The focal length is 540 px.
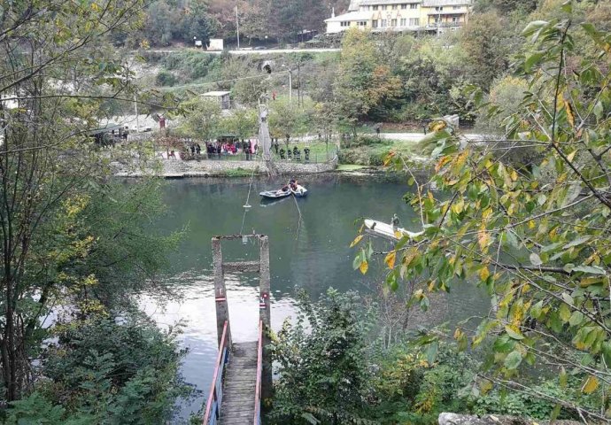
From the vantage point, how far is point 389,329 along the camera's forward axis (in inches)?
507

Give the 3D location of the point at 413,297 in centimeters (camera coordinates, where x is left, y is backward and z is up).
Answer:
(-61, -305, -48)

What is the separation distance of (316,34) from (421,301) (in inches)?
2283

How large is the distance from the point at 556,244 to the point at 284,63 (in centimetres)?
4847

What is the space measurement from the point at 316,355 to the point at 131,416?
3.30 metres

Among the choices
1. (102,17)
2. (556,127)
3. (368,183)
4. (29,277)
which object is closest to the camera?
(556,127)

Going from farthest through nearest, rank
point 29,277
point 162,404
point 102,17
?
point 29,277, point 162,404, point 102,17

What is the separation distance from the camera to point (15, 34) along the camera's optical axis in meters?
5.46

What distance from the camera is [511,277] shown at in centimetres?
349

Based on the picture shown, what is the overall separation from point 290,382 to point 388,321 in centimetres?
376

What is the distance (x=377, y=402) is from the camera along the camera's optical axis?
974cm

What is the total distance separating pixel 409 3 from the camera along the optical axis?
49.0 m

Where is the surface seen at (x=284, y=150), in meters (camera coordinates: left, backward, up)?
(1.23, -31.94, 3.64)

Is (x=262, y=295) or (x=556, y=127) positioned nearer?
(x=556, y=127)

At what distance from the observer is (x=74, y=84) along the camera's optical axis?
7.00 metres

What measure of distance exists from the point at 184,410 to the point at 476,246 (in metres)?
9.38

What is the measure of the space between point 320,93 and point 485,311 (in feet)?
84.3

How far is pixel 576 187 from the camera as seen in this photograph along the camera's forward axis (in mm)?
3018

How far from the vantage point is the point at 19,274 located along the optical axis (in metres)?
7.34

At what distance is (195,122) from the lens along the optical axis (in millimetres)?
31078

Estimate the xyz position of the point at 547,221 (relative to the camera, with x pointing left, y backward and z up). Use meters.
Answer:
(-1.47, -3.28, -0.06)

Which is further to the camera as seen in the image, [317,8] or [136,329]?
[317,8]

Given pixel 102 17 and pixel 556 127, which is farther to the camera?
pixel 102 17
